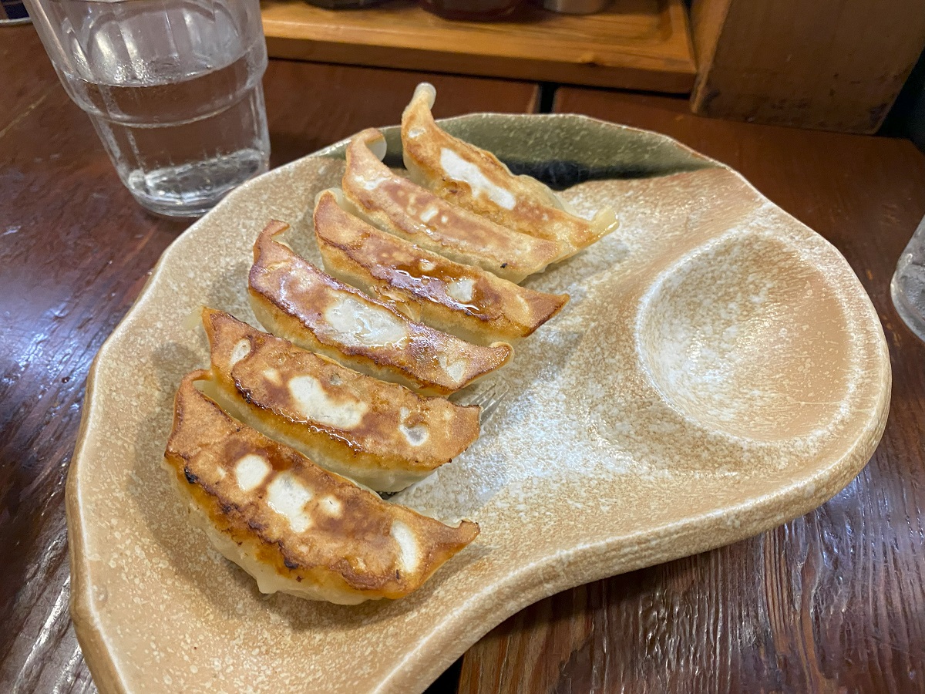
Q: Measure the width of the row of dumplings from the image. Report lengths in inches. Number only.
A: 3.3
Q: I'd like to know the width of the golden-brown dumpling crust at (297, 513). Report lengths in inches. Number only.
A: 1.3
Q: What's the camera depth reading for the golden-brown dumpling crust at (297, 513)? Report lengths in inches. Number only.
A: 7.9
